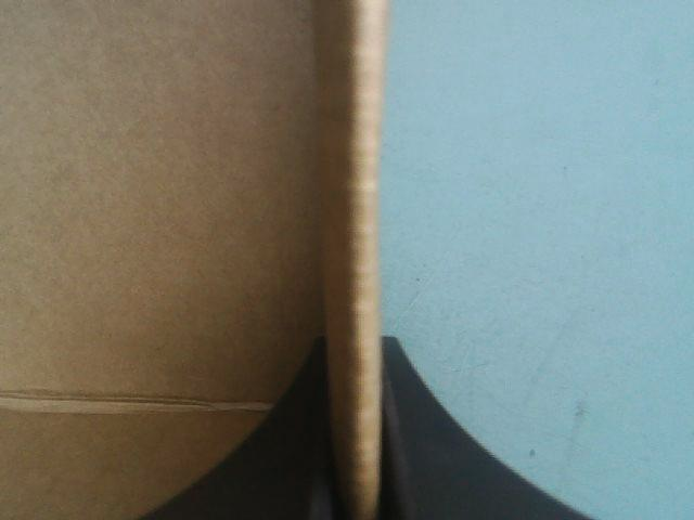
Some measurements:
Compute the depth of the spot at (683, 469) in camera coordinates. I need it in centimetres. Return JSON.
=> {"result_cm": 31.3}
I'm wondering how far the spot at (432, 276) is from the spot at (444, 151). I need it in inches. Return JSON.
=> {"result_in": 3.1}
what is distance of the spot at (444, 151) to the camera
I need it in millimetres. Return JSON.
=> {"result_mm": 333}
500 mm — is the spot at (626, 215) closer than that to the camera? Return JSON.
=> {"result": true}
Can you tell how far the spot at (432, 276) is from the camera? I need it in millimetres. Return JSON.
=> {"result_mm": 320}
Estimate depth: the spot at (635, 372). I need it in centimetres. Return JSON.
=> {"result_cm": 32.1}
